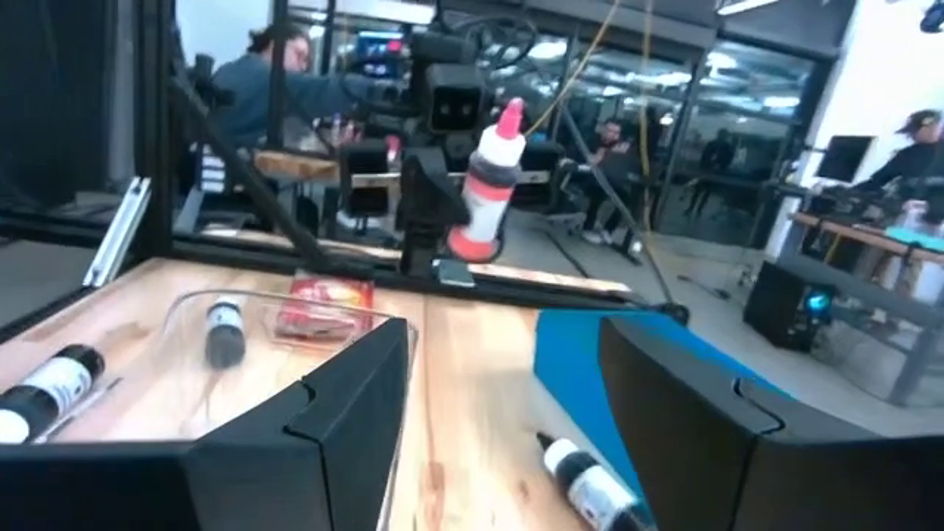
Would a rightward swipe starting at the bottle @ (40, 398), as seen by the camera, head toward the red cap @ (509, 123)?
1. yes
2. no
1
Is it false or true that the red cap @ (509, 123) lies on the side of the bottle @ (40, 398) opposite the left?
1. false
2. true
2
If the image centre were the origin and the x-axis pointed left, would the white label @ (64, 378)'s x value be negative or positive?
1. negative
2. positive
2
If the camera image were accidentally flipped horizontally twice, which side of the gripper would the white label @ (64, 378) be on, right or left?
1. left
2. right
1
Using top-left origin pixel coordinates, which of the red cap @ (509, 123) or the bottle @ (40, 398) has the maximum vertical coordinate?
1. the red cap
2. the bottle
2
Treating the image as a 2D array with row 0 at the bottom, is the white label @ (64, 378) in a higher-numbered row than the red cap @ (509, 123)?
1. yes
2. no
2
